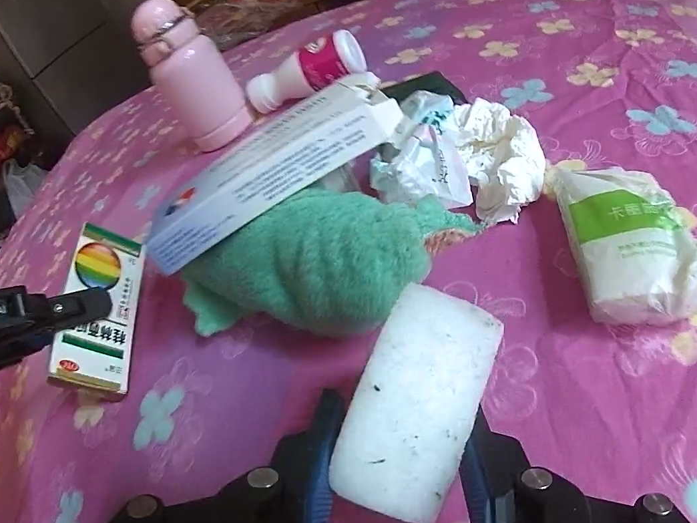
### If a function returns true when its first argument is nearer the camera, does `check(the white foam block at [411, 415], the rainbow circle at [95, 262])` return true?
Yes.

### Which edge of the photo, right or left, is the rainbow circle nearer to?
Left.

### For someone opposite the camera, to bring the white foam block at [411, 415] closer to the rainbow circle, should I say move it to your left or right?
Right.

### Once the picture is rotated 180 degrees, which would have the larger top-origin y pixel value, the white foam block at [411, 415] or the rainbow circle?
The rainbow circle.

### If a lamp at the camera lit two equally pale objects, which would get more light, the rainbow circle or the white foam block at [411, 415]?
The white foam block.

